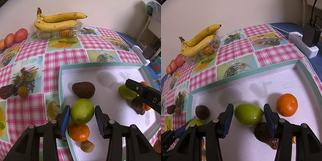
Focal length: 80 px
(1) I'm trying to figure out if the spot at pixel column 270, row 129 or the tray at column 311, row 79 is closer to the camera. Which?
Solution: the spot at pixel column 270, row 129
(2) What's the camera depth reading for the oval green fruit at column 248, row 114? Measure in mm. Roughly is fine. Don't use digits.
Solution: one hundred six millimetres
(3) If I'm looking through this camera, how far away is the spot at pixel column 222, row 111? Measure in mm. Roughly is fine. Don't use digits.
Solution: one hundred sixty-one millimetres
